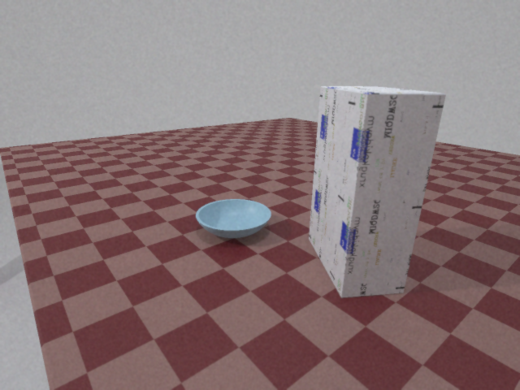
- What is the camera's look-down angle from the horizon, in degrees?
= 21
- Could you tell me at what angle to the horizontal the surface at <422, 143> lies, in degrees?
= 90
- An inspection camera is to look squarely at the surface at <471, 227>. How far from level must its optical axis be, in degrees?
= 90
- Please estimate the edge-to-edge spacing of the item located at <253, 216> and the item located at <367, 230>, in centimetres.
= 4.3
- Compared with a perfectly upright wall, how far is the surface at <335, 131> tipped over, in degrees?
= 0
